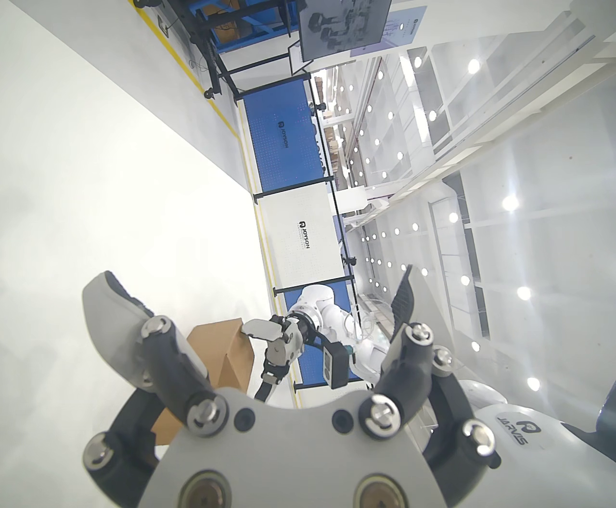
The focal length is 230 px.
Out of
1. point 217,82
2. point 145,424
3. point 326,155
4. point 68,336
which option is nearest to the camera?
point 145,424

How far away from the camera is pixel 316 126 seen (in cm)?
306.7

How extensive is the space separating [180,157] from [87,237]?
256 millimetres

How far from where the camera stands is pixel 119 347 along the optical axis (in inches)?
2.95

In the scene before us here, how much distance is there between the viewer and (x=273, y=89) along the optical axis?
122.95 inches

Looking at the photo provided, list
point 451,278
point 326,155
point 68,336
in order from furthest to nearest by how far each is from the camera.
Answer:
1. point 451,278
2. point 326,155
3. point 68,336

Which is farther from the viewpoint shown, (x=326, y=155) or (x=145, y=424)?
(x=326, y=155)

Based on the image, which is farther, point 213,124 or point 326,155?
point 326,155

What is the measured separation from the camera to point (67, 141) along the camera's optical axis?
198 millimetres

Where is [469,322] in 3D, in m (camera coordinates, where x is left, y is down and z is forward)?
(-3.910, 1.435, 4.981)

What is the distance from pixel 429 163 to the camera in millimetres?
4633

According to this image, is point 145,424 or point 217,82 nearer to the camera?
point 145,424

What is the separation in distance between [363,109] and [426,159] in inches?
93.46

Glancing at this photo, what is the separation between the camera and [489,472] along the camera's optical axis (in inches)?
12.41

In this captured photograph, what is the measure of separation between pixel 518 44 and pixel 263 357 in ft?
15.542

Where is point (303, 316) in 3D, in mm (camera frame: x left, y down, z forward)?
(-17, 111, 439)

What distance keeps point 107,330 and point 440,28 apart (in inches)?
157.69

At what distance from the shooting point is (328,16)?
1.702 meters

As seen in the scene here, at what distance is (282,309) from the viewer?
3314 mm

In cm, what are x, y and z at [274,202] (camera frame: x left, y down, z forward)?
(27.7, -77.9, 320.8)

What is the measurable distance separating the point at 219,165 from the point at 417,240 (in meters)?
5.438

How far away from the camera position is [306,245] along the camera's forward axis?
317.1 cm

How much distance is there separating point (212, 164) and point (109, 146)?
0.318 m
